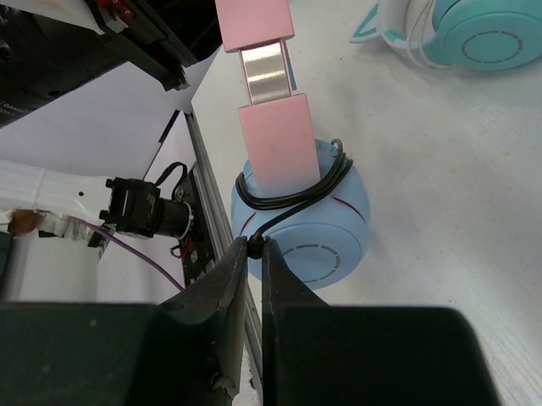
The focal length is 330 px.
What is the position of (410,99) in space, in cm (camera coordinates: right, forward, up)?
(12.6, 29.8, 9.8)

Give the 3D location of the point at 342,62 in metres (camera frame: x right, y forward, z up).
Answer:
(0.081, 0.376, 0.167)

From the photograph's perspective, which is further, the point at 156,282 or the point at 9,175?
the point at 156,282

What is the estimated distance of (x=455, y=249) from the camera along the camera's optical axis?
9.51 inches

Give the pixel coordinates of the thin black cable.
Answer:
[292,197]

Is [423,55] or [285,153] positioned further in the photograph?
[423,55]

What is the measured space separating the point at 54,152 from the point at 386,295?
2.528ft

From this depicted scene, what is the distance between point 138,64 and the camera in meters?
0.18

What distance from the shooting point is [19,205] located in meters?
0.42

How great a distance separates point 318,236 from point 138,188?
404 mm

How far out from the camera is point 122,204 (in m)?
0.48

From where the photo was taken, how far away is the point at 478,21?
198mm

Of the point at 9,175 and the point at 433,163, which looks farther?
the point at 9,175

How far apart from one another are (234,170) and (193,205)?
0.12 meters

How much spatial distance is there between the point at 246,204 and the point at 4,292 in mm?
2764

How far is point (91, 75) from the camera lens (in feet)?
0.62

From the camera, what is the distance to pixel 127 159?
31.99 inches

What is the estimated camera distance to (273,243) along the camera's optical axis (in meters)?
0.14
